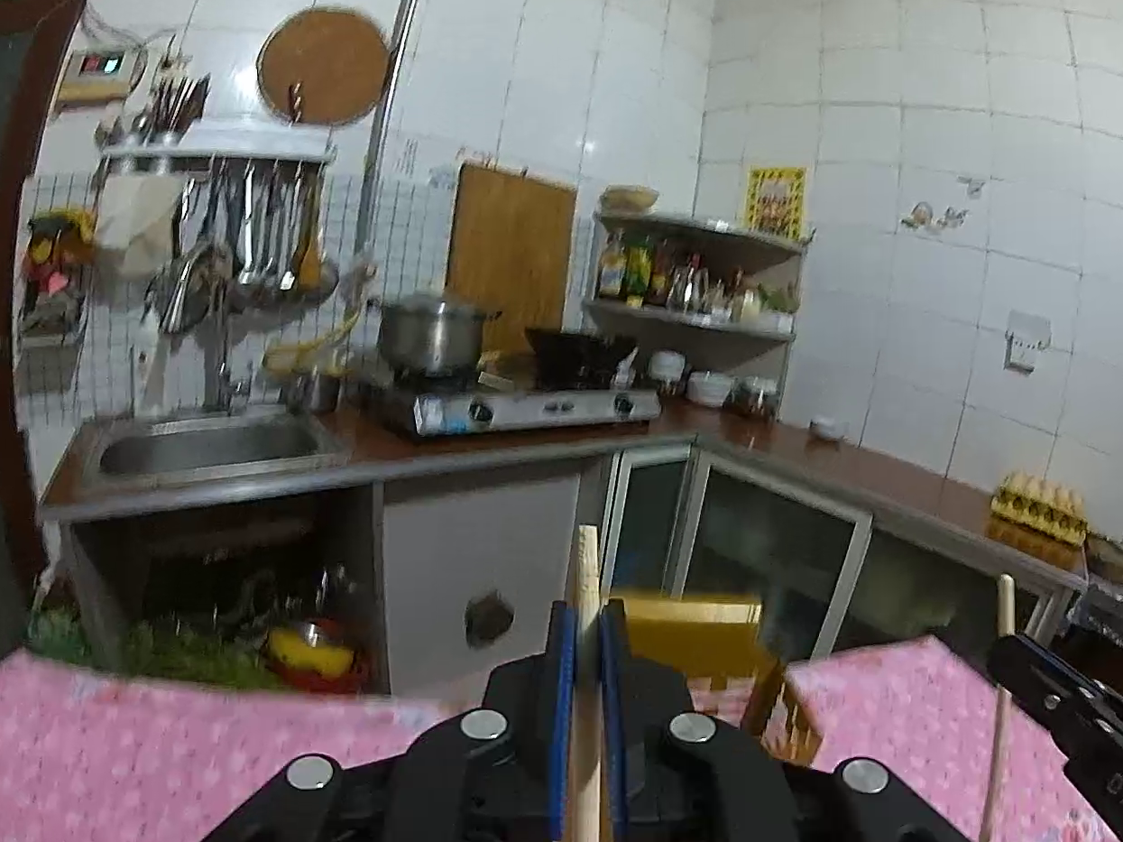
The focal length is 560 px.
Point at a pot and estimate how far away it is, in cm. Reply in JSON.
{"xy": [428, 332], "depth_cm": 113.2}
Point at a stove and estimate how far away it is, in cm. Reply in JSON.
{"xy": [423, 410], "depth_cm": 102.6}
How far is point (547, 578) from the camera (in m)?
1.417
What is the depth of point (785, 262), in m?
1.795
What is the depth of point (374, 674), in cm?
111.6
